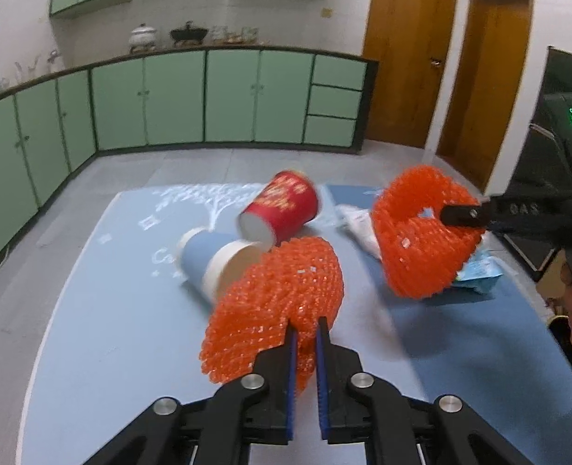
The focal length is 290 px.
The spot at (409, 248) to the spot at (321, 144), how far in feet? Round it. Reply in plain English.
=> Roughly 7 ft.
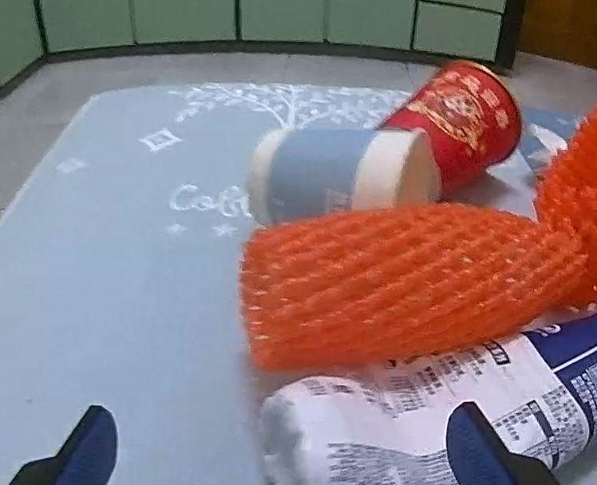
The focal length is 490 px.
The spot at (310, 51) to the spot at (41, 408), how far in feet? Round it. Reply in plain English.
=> Roughly 7 ft.
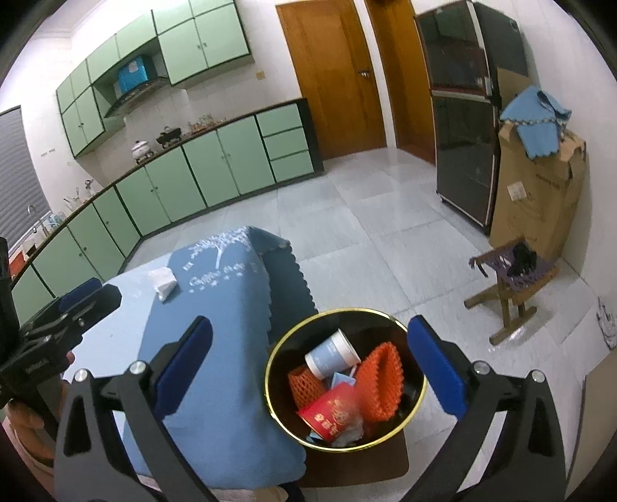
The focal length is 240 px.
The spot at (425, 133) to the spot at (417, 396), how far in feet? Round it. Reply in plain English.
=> Roughly 8 ft.
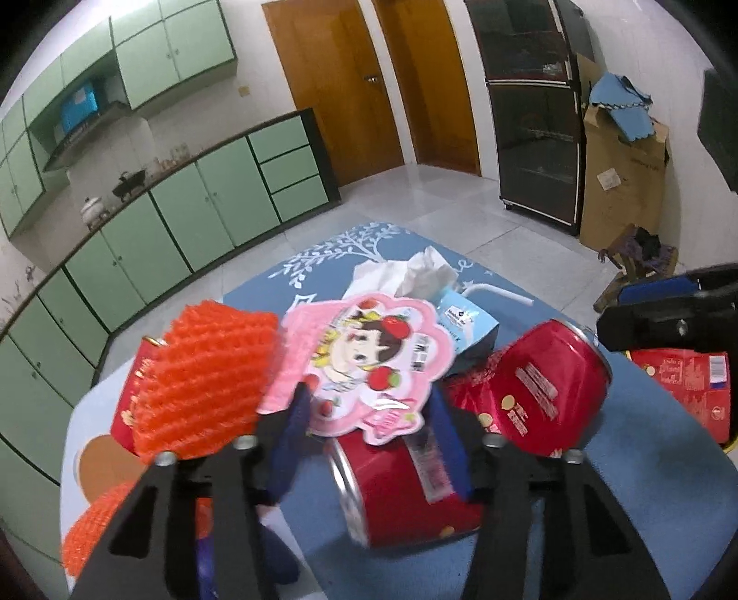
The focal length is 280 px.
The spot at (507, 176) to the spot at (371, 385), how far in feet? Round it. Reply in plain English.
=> Roughly 5 ft.
